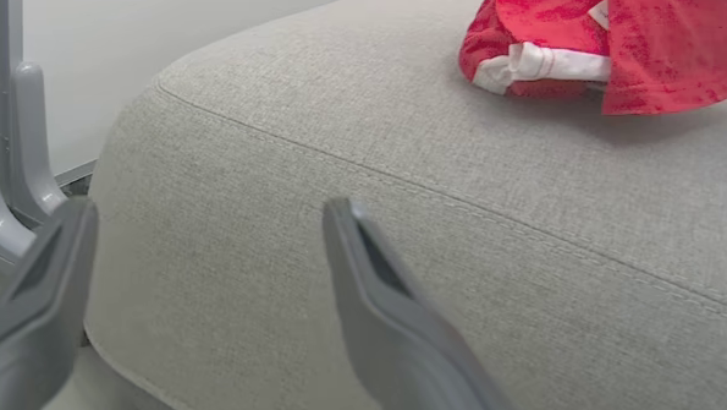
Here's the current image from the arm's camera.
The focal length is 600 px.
The light grey seat near x=549, y=277 has a depth from the camera of 30.2cm.
Relative to the camera, point x=594, y=228 sits at a depth of 30.9cm.
Between point x=469, y=313 and point x=159, y=404, the more distant from the lens is point x=159, y=404.
Between point x=159, y=404 and the light grey seat near x=549, y=277, the distance is 30.2cm.
Measured point to point, point x=687, y=238 and point x=701, y=360 are 5.5cm apart.
The depth of point x=712, y=162 is 35.8cm.
